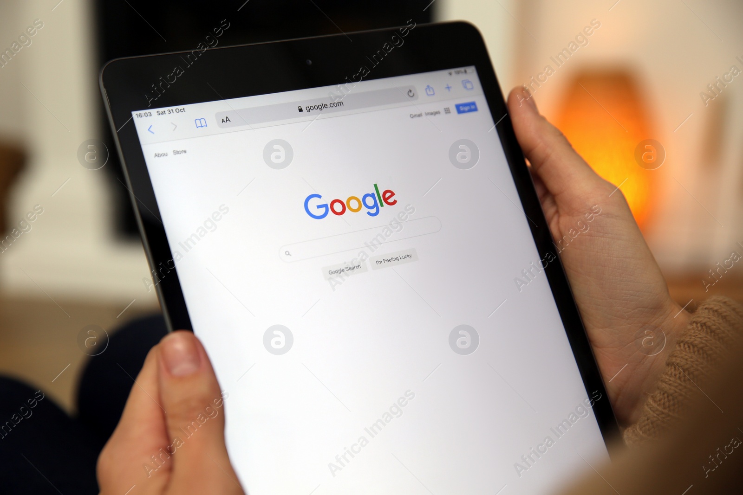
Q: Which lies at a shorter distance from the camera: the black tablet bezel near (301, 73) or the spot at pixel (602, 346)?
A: The black tablet bezel near (301, 73), I think.
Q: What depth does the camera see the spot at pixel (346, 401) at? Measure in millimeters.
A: Its depth is about 176 mm.
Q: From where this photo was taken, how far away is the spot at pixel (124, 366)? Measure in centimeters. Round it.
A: 27 cm from the camera.
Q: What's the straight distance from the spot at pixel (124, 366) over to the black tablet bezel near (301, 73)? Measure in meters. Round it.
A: Approximately 0.17 m.
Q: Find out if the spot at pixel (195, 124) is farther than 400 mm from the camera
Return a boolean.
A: false
